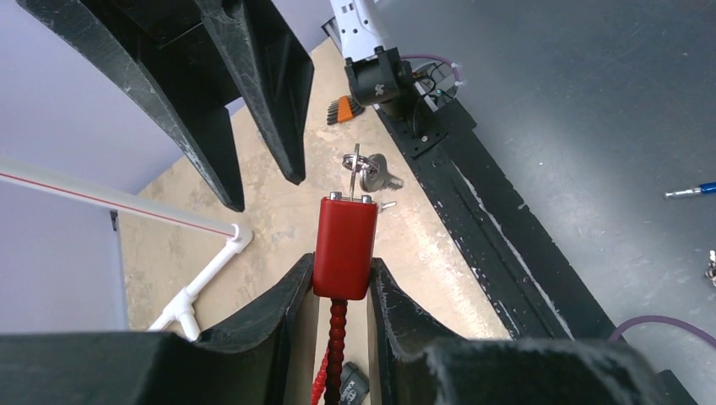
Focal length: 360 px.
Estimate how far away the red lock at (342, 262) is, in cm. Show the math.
Actual span: about 3.0 cm
Edges: (339, 298), (350, 199)
Apparent span = sqrt((350 - 339)^2 + (298 - 199)^2) = 100 px
Depth = focal length * actual span / apparent span = 360 * 3.0 / 100 = 10.8 cm
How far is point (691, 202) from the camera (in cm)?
41.8
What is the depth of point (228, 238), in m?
0.667
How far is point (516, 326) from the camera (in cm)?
46.5
